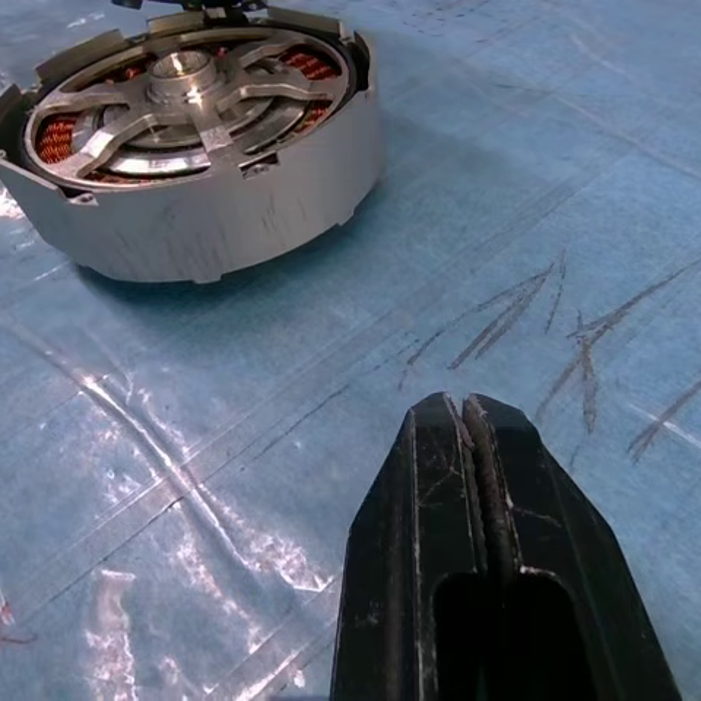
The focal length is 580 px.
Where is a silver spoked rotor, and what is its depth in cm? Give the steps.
Location: (186, 105)
Edge pixels: (26, 214), (372, 68)
Size in pixels = sqrt((372 - 26)^2 + (214 - 68)^2) = 376 px
Real size ≈ 9.0 cm
Distance = focal length * real size / size in pixels = 580 * 9.0 / 376 = 13.9 cm
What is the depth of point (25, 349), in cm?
14.0
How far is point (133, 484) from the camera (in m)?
0.11
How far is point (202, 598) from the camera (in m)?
0.10
